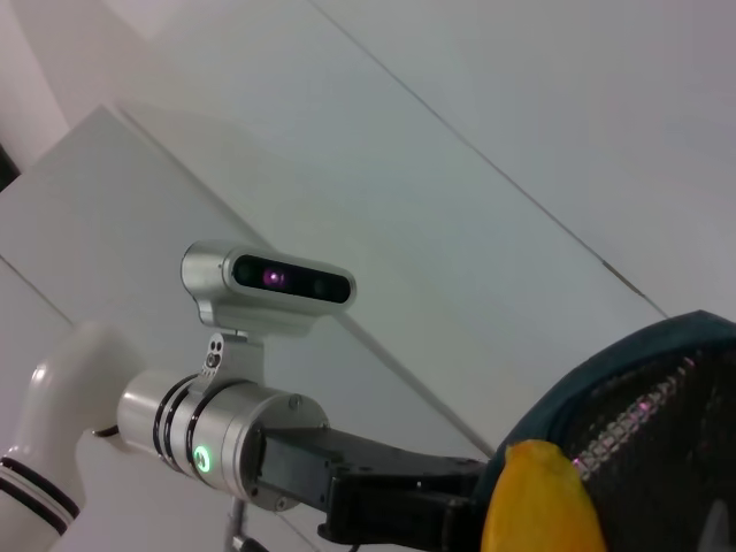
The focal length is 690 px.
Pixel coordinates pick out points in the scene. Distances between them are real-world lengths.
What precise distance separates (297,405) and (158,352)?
1.051 meters

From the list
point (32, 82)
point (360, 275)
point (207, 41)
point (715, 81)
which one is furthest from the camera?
point (32, 82)

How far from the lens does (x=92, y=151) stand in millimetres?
1350

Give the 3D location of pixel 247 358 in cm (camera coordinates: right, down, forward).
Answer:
(-6.8, 4.3, 37.0)

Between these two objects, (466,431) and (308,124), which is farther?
(466,431)

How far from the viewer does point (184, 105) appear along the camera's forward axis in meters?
1.066

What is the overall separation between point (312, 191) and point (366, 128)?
0.242 metres

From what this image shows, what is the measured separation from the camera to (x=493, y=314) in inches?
34.92

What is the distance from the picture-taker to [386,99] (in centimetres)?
69.2

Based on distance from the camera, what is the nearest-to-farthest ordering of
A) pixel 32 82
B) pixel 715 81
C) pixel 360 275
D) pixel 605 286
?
pixel 715 81, pixel 605 286, pixel 360 275, pixel 32 82

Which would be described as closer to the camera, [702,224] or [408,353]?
[702,224]

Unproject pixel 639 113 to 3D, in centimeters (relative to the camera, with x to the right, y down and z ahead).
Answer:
(18.4, -11.5, 48.8)

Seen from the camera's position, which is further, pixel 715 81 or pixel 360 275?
pixel 360 275

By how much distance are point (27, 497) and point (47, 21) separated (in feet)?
3.311

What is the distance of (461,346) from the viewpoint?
1.041m

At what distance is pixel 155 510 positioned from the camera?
1304mm

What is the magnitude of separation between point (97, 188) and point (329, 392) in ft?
1.949

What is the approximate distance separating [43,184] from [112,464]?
1.782 feet

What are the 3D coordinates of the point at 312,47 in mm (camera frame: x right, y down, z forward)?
(-65, -235, 713)

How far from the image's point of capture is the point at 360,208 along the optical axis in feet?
3.023

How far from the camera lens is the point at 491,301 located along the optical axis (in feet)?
2.836

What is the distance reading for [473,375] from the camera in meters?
1.098

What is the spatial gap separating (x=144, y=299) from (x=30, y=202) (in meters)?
0.280
